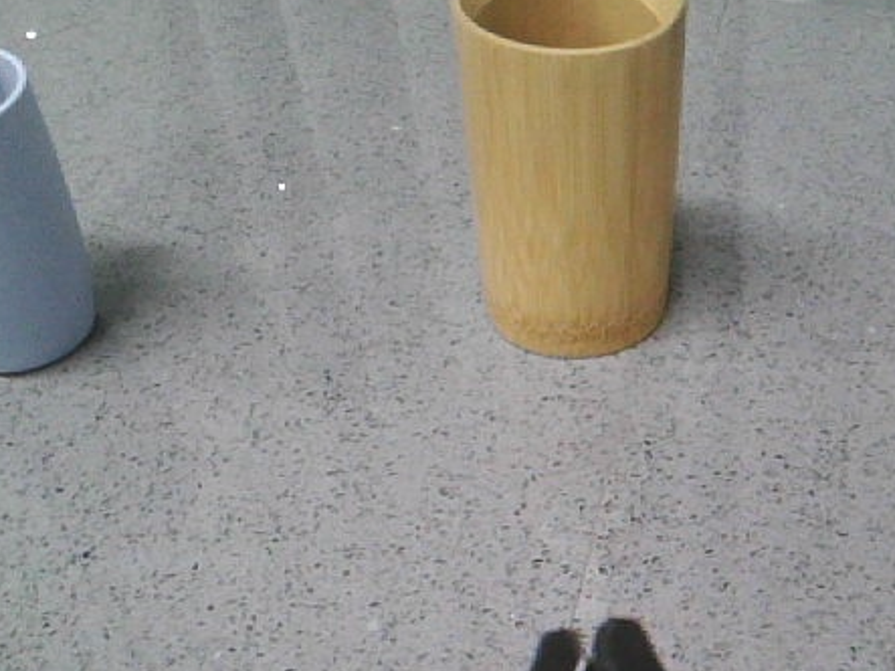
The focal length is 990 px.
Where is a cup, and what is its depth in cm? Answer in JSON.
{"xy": [584, 73], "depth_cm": 31.0}
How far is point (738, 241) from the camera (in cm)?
46.0
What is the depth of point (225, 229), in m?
0.463
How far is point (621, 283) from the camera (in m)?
0.377
